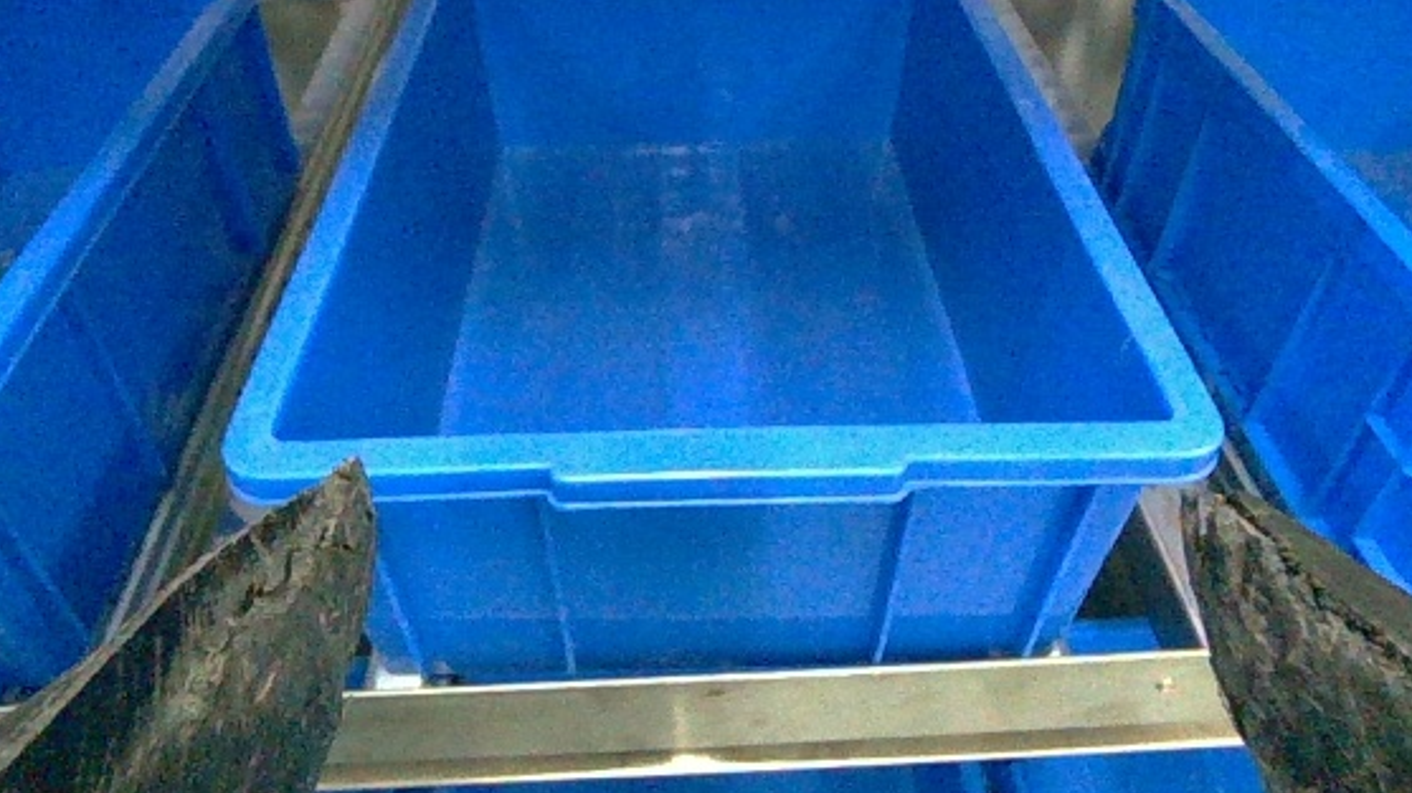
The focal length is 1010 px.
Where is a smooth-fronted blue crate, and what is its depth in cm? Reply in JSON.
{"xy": [728, 330], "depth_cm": 65.3}
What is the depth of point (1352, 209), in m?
0.468
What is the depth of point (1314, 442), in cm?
51.1
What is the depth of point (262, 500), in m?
0.346
